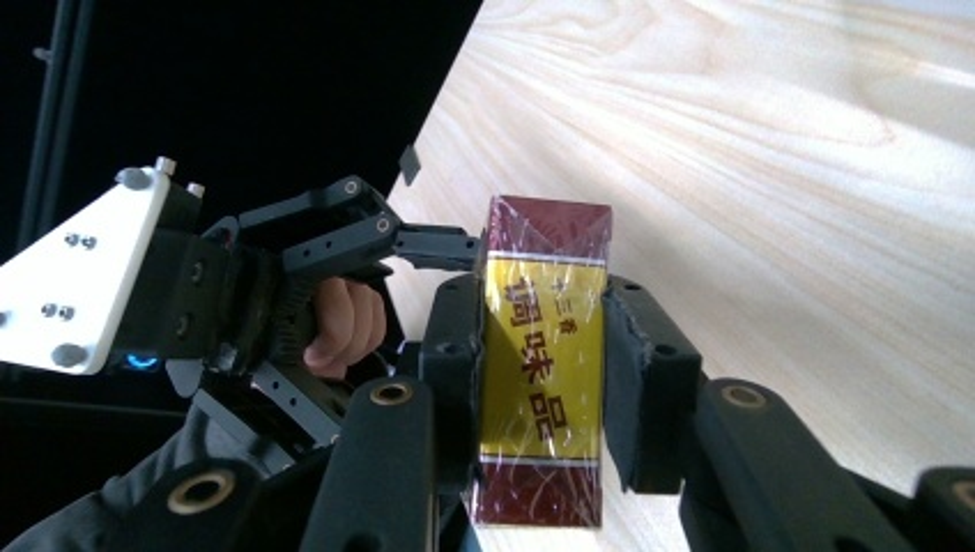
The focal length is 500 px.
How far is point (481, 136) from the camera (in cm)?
35.8
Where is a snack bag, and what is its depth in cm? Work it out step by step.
Location: (546, 244)
Edges: (534, 523), (546, 201)
Span in pixels = sqrt((546 - 534)^2 + (523 - 201)^2) = 322 px
Physical span ≈ 6.0 cm
Distance from the camera = focal length * physical span / span in pixels = 500 * 6.0 / 322 = 9.3 cm
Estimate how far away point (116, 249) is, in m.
0.156
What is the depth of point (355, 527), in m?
0.048
